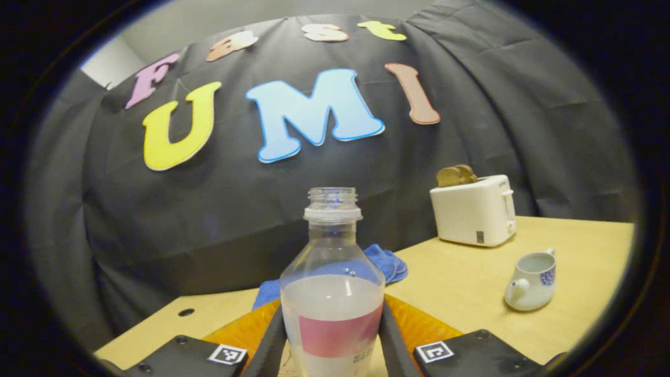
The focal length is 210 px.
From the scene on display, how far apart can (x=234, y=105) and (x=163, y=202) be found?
1.428ft

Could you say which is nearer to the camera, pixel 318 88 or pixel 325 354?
pixel 325 354

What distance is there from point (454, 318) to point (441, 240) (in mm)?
396

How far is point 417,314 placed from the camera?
0.094 meters

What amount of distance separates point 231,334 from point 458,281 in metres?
0.385

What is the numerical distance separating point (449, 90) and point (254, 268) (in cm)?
107.3

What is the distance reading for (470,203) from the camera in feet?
1.363

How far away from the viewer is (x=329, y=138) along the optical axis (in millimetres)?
595

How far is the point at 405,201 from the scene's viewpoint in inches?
23.55

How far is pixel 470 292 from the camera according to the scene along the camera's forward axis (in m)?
0.247

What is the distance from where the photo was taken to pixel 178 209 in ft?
1.663

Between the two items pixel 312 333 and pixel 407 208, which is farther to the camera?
pixel 407 208

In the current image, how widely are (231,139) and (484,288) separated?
2.460 feet

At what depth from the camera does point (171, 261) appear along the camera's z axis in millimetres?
483

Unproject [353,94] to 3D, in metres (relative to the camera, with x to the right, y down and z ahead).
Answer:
(0.065, -0.361, 0.625)

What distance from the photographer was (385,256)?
48.5cm

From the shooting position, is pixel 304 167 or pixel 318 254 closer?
pixel 318 254

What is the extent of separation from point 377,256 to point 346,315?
0.444m

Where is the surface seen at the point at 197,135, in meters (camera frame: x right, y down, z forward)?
(-0.443, -0.211, 0.544)

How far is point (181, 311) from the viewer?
1.232 feet

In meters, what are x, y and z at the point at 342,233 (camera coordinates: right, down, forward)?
(0.004, 0.028, 0.110)
